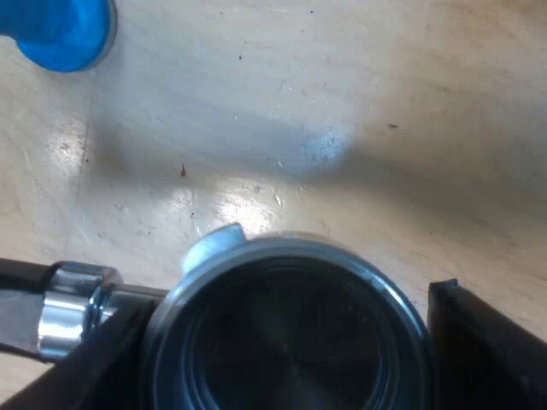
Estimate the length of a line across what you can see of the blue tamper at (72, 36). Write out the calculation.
True size ≈ 4.8 cm
Edge pixels: (6, 36), (114, 36)
Size in the image = 114 - 6 = 108 px
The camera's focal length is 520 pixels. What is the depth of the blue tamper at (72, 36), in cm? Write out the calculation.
Distance from the camera = focal length × true size / size in the image = 520 × 4.8 / 108 = 23.1 cm
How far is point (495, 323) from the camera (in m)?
0.095
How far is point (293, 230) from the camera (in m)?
0.251
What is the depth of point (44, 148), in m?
0.270
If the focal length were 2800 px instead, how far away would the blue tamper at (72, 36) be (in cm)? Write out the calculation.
Distance from the camera = focal length × true size / size in the image = 2800 × 4.8 / 108 = 124.4 cm
